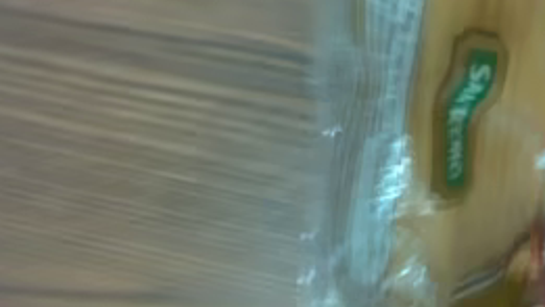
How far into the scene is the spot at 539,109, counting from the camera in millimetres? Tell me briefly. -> That's 139 mm.
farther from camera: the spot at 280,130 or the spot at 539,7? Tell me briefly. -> It would be the spot at 280,130.
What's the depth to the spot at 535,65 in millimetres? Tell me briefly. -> Maybe 139 mm.
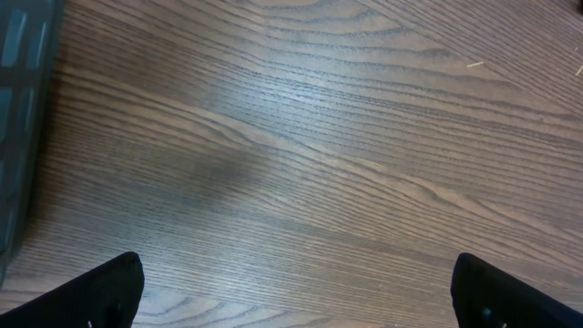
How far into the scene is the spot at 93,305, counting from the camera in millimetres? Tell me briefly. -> That's 72 mm.
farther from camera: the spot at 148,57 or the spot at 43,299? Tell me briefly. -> It would be the spot at 148,57.
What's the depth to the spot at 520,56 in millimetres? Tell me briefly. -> Maybe 286 mm.
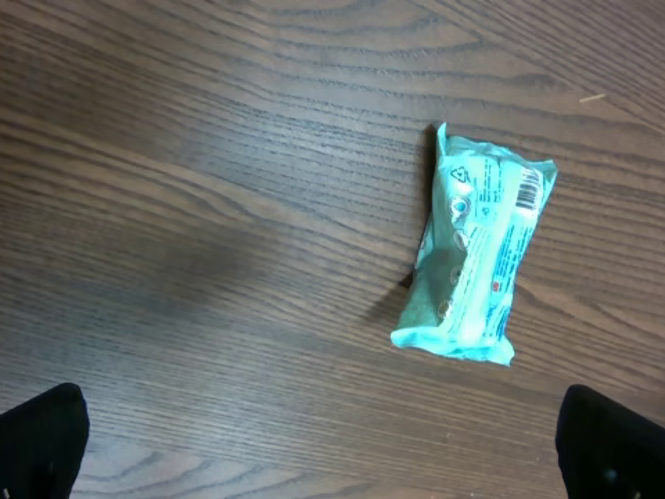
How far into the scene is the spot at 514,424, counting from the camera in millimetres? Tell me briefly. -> That's 324 mm.
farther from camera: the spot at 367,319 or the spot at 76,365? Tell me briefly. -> It would be the spot at 367,319.
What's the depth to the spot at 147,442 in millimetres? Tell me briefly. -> Maybe 254 mm.
